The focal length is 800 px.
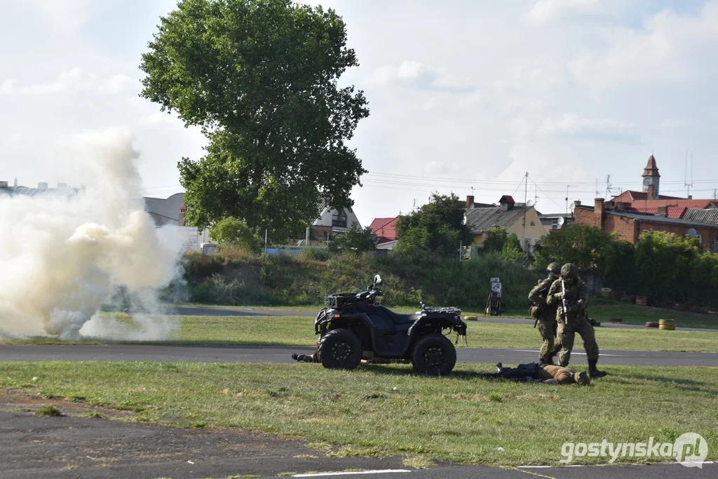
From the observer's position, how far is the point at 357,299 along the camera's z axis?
15.1 metres

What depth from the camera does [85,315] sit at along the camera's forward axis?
20.5 meters

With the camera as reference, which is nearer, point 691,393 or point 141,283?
point 691,393

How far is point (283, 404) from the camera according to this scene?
35.7 feet

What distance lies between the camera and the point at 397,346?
48.5 feet

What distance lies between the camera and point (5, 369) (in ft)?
41.4

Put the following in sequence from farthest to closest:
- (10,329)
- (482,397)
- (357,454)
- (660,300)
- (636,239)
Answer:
1. (636,239)
2. (660,300)
3. (10,329)
4. (482,397)
5. (357,454)

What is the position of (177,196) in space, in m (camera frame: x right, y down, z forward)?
(-17.79, -4.27, 78.69)

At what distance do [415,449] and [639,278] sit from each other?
5254 cm

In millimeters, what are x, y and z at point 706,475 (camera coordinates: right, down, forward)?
(3481, 2367, 8031)

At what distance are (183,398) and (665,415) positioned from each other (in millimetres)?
6830

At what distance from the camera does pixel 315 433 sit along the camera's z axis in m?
9.03

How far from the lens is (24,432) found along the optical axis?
8.10 meters

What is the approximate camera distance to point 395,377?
1405cm

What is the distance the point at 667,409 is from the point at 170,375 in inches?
304

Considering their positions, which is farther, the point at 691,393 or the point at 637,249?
the point at 637,249

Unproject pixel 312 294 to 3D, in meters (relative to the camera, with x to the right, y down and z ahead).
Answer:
(-2.78, 3.26, 47.75)

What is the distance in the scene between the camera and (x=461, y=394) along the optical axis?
1247 centimetres

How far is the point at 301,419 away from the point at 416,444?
181cm

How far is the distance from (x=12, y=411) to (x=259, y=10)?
42.3 metres

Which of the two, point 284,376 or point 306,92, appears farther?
point 306,92

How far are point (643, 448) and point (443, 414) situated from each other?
2623 mm

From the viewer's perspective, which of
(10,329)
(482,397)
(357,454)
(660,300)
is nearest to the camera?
(357,454)
